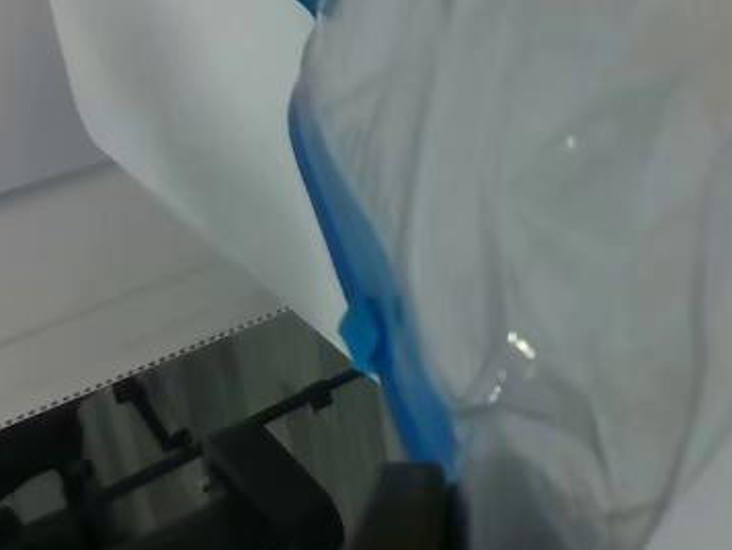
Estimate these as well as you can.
Could you work out the distance between the surface at (56, 466) and the surface at (212, 224)?
275 centimetres.
Could you work out the distance between the surface at (193, 319) and the surface at (169, 423)?
195 centimetres.
Could you work out the distance between the surface at (68, 95) and the surface at (685, 378)?
64 centimetres.
Which is at a greater distance from the camera, the surface at (169, 423) or the surface at (685, 378)?
The surface at (169, 423).
the surface at (56, 466) vs the surface at (193, 319), which is further away
The surface at (56, 466).
I need to know: is the surface at (136, 368) nearer the camera than the surface at (212, 224) is? Write 1 for yes and 0 for no.
0
Estimate the distance from the camera to the surface at (68, 95).
89 centimetres.
